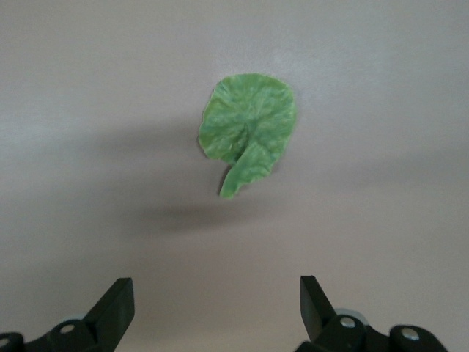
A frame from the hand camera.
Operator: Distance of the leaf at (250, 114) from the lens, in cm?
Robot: 32.7 centimeters.
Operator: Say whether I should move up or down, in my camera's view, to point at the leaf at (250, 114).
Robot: Up.
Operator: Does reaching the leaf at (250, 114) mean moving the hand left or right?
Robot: Right.
